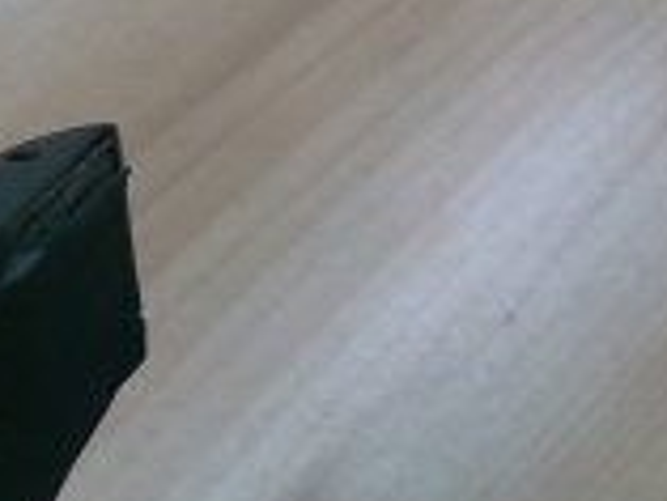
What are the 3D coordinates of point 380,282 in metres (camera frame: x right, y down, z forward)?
(0.009, 0.006, 0.167)

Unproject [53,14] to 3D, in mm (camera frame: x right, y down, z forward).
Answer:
(-60, -51, 204)

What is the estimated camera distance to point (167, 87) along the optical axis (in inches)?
7.56

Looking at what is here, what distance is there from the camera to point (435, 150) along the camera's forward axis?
7.03 inches

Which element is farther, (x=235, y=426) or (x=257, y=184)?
(x=257, y=184)

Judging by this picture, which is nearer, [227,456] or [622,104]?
[227,456]

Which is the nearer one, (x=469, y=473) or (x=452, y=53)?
(x=469, y=473)

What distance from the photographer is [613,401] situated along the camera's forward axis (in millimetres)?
152

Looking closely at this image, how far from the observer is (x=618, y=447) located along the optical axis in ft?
0.488

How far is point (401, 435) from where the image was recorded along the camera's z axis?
0.154 m

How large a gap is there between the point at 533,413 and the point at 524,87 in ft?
0.224

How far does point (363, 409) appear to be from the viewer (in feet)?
0.513

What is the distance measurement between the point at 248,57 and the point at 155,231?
43mm

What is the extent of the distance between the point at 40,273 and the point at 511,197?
10.9 cm

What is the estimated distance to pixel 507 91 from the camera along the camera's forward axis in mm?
184

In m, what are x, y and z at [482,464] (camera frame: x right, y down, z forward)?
(0.024, 0.035, 0.150)

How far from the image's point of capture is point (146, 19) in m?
0.201

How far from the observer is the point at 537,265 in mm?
165

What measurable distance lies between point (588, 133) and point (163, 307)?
87 millimetres

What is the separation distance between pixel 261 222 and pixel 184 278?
17mm

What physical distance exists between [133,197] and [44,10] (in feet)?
0.178

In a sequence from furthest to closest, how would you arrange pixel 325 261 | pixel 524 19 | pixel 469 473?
pixel 524 19 → pixel 325 261 → pixel 469 473

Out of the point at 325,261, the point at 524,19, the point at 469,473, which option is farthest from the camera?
the point at 524,19
